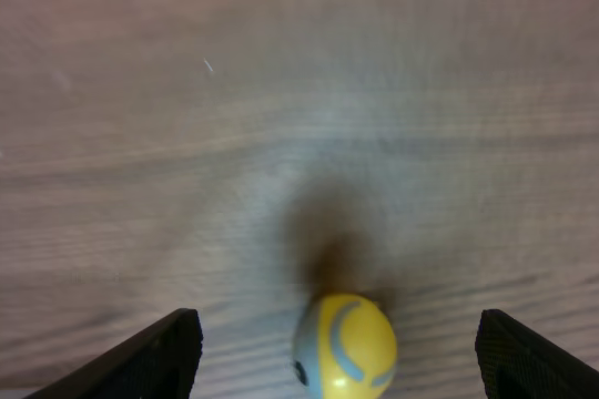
Query: What translation, sideways and vertical only, points the jaws at the round yellow toy?
Options: 1 centimetre right, 6 centimetres down | 1 centimetre right, 6 centimetres up
Result: 1 centimetre right, 6 centimetres down
Query: Along the gripper's pointing direction, how far is the fingertip plane from the round yellow toy?
Options: 11 centimetres | 6 centimetres
Result: 6 centimetres
